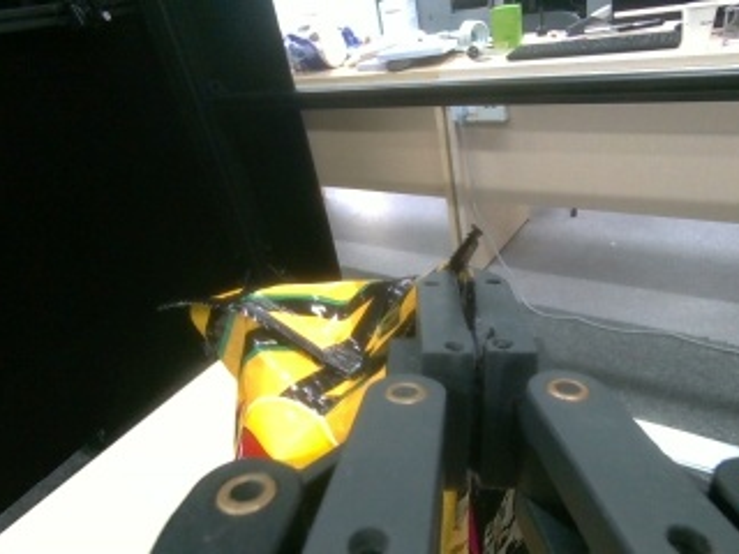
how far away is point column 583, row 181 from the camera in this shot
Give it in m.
1.337
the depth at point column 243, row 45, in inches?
47.3
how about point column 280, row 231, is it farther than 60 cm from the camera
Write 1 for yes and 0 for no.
1
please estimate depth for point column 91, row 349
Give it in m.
1.273
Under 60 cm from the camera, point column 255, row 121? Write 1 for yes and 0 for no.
0
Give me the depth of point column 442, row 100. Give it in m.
0.938
